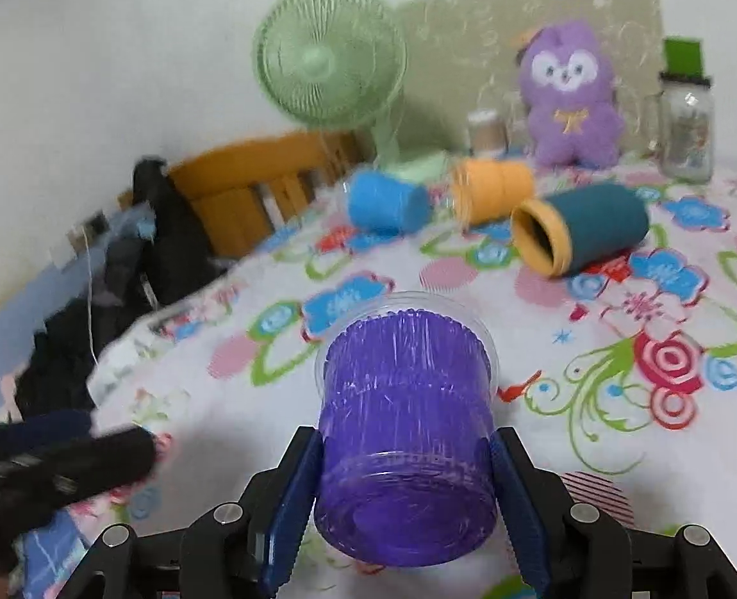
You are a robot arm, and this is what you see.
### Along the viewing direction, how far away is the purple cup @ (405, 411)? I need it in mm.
112 millimeters

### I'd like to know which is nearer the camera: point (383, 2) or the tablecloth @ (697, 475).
the tablecloth @ (697, 475)

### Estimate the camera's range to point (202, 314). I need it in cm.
42.4 centimeters

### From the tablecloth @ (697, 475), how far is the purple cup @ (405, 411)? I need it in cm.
15.2 centimeters

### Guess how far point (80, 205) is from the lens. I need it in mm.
1115 millimeters

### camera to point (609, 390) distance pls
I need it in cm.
18.5 centimeters

